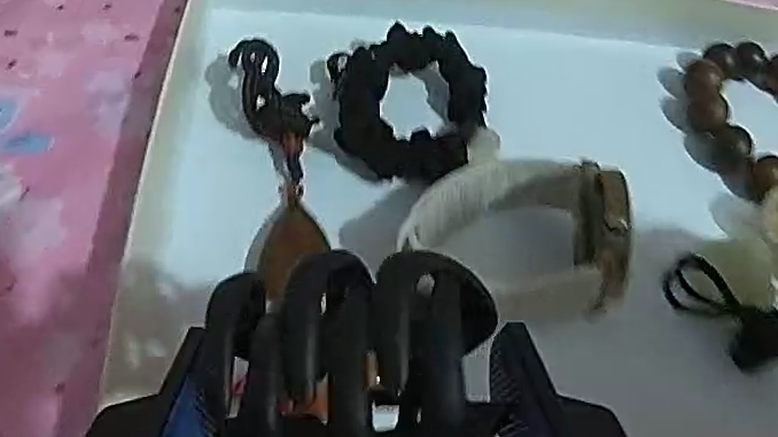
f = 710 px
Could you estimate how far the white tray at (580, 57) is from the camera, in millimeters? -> 302mm
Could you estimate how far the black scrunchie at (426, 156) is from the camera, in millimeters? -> 245mm
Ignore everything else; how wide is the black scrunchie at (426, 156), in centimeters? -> 5.6cm
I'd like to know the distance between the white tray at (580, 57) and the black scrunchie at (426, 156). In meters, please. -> 0.105m
